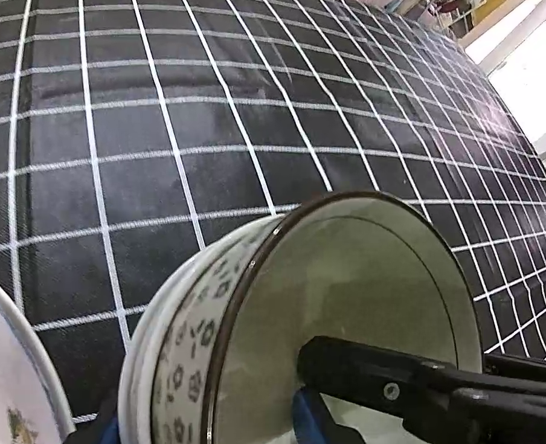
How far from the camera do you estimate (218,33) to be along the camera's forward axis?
12.18 inches

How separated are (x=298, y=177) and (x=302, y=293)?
147 mm

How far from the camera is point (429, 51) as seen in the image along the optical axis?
53.9cm

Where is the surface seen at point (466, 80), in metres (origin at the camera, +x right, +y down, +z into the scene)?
(0.347, -0.263, 0.559)

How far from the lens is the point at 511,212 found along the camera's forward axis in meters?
0.404

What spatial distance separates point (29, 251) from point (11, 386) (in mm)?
80

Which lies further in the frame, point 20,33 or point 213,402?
point 20,33

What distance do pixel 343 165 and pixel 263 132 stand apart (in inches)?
2.62

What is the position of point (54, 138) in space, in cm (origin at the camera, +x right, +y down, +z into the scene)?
(-12.9, -5.7, 19.4)

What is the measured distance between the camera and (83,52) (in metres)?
0.238

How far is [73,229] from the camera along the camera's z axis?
0.570 feet

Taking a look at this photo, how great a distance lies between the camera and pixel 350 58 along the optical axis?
15.11 inches

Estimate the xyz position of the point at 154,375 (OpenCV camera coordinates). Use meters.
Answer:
(-0.027, 0.035, 0.076)

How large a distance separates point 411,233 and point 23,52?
0.944 ft

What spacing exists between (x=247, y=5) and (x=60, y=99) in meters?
0.247

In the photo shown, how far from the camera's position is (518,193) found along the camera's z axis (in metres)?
0.445

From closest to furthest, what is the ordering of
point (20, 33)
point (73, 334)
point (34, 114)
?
point (73, 334) → point (34, 114) → point (20, 33)

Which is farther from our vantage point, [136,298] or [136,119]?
[136,119]

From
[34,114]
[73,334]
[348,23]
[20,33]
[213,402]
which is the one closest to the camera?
[213,402]

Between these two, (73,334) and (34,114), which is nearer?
(73,334)

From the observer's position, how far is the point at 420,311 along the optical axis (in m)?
0.120

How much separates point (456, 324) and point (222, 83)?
23.4 cm

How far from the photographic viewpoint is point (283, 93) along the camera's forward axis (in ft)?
0.974
